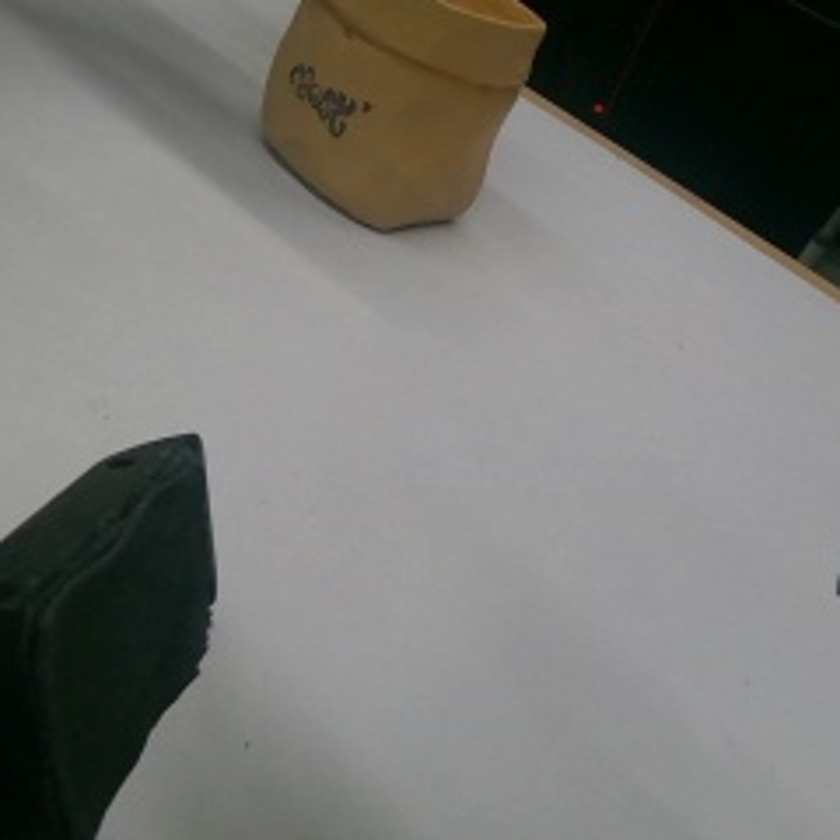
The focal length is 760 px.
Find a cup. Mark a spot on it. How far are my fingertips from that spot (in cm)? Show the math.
Where the fingertips would meet: at (527, 464), depth: about 11.2 cm
Cup: at (404, 106), depth: about 23.9 cm
Ahead = object depth - fingertip depth = 23.9 - 11.2 = 12.7 cm
Right of the fingertips: about -2.9 cm
Down from the fingertips: about -10.5 cm
Total distance = sqrt(ahead^2 + right^2 + down^2) = sqrt(12.7^2 + (-2.9)^2 + (-10.5)^2) = 16.7 cm
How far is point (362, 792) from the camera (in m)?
0.122
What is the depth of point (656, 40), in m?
1.780
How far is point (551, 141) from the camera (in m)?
0.427
